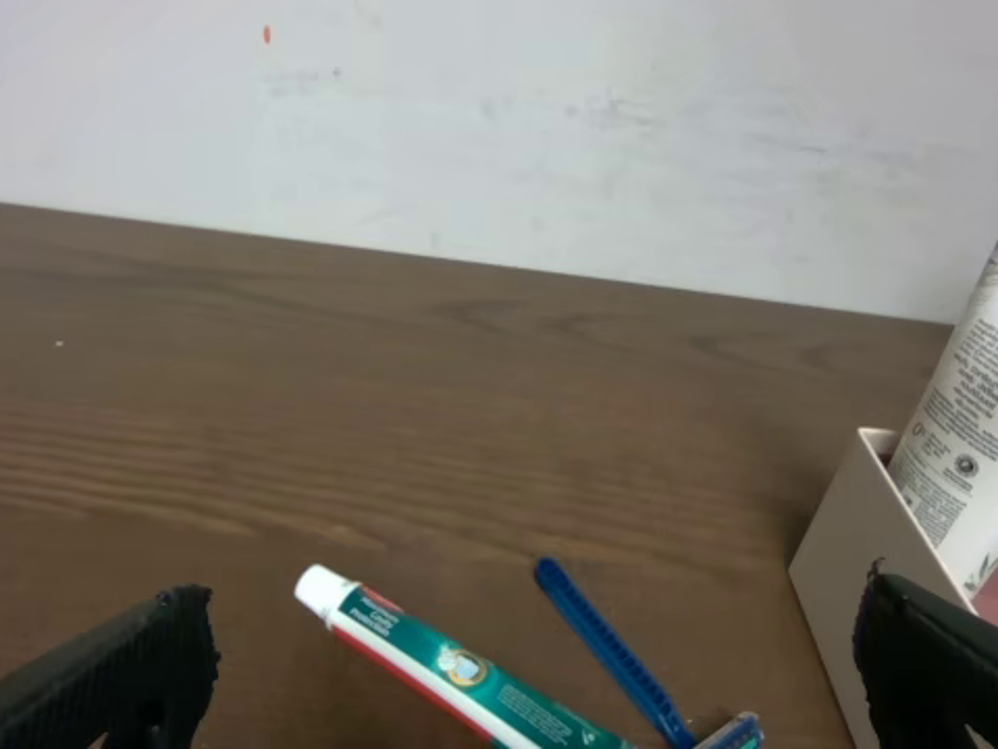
wrist camera vertical offset from the tool axis to the small toothpaste tube near (510, 714)
In centimetres, please. down by 14.5 centimetres
Along the tool's pointing axis, how far past the tip is the small toothpaste tube near (510, 714) in centimetres? 9.4 centimetres
How far is the small toothpaste tube near (510, 714) laterally from where the fingertips are in centimetres? left by 0.4 centimetres
